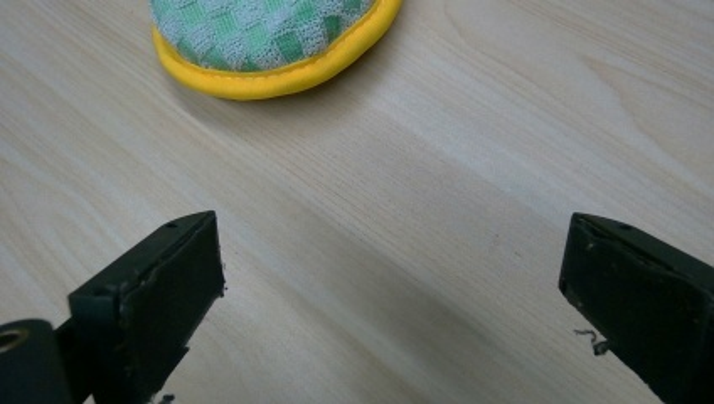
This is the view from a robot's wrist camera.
[request] distance camera the point at (492, 24)
(Unit: inches)
[reply] 6.4 in
[request] Give me the depth of the point at (401, 214). (Unit: inches)
[reply] 5.8 in
[request] The point at (448, 313) is how far from the camera? (Unit: inches)
[reply] 5.4 in
[request] What's the depth to the point at (312, 340)? (Unit: inches)
[reply] 5.5 in
[request] What is the depth value of the point at (524, 367)? (Unit: inches)
[reply] 5.1 in
